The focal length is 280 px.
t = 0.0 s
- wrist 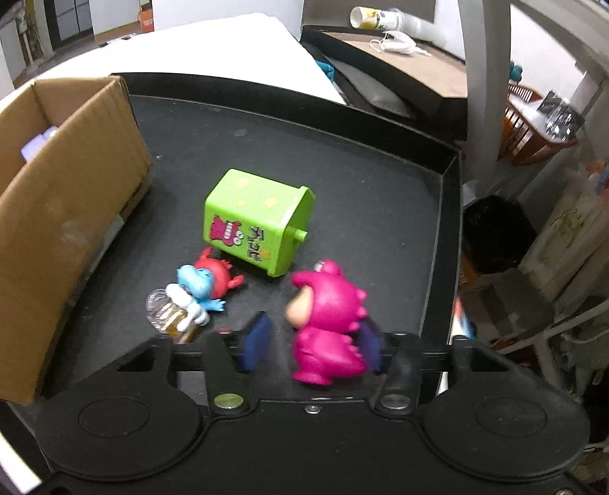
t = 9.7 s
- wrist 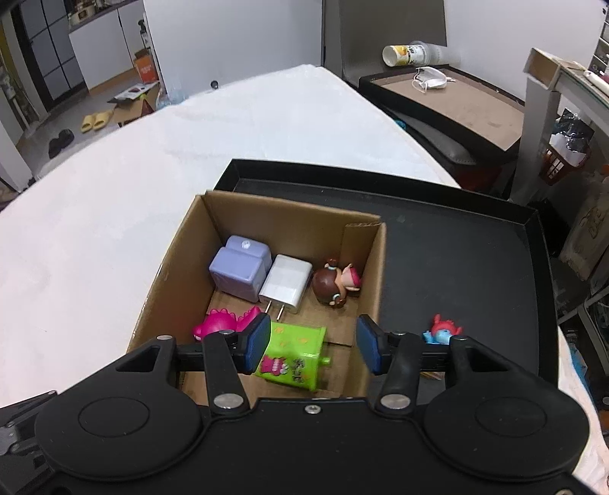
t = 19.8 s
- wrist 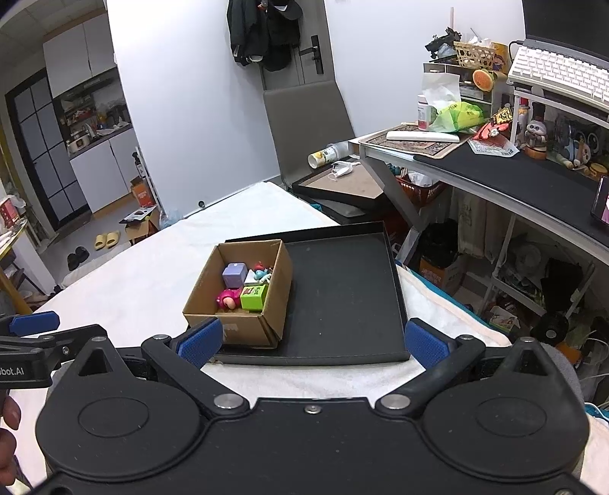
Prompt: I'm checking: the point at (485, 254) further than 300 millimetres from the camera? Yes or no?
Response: yes

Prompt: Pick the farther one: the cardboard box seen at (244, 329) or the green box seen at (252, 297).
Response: The green box is further.

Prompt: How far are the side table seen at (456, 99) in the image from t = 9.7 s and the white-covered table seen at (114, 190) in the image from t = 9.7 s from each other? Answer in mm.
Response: That's roughly 777 millimetres.

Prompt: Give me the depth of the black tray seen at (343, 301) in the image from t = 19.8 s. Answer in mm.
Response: That's 558 millimetres.

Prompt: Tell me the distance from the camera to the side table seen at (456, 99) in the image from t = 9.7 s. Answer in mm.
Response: Roughly 575 millimetres.

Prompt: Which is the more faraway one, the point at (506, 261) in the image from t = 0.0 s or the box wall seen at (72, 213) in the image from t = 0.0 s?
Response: The point at (506, 261) in the image from t = 0.0 s is farther.

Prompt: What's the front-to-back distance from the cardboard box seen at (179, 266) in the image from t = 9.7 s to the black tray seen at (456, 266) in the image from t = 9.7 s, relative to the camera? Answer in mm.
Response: The black tray seen at (456, 266) in the image from t = 9.7 s is 88 millimetres farther back.

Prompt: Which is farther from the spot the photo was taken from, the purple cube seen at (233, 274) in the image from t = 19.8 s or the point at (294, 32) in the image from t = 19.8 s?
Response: My answer is the point at (294, 32) in the image from t = 19.8 s.

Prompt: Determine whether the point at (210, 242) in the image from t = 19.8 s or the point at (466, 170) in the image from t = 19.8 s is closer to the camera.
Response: The point at (466, 170) in the image from t = 19.8 s.

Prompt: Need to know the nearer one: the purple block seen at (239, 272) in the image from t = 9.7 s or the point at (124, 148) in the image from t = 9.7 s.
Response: The purple block seen at (239, 272) in the image from t = 9.7 s is closest.

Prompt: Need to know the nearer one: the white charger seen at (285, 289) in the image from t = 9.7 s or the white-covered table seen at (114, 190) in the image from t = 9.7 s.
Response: Should be the white charger.

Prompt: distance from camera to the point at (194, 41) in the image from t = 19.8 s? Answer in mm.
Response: The camera is 1322 millimetres from the point at (194, 41) in the image from t = 19.8 s.

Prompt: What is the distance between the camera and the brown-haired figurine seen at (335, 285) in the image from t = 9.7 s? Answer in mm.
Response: Around 251 millimetres.

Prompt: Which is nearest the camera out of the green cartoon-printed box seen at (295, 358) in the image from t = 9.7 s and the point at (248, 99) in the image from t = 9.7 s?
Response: The green cartoon-printed box seen at (295, 358) in the image from t = 9.7 s is nearer the lens.

